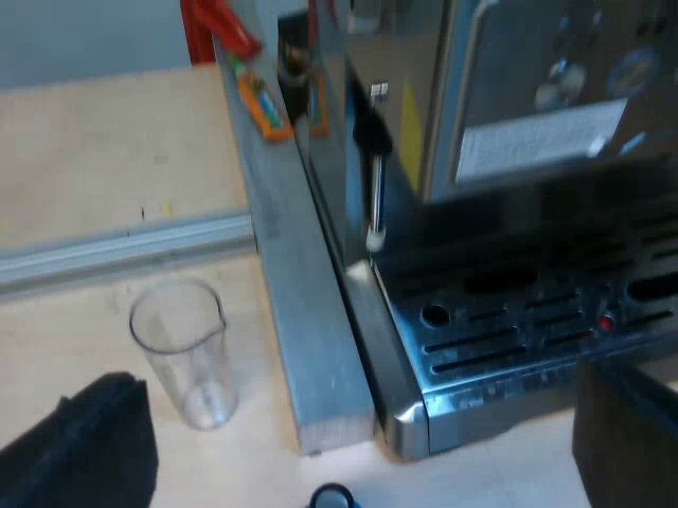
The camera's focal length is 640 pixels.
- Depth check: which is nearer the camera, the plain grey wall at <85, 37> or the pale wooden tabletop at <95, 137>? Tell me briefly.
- It's the pale wooden tabletop.
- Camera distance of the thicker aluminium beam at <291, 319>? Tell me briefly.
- Somewhere near 44.9 centimetres.
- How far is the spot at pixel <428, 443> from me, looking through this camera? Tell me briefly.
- The depth is 41.8 centimetres.
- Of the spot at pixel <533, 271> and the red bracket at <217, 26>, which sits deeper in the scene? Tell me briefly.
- The red bracket at <217, 26>, it's more distant.
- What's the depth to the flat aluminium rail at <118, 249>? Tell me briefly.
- 52.5 centimetres or so.
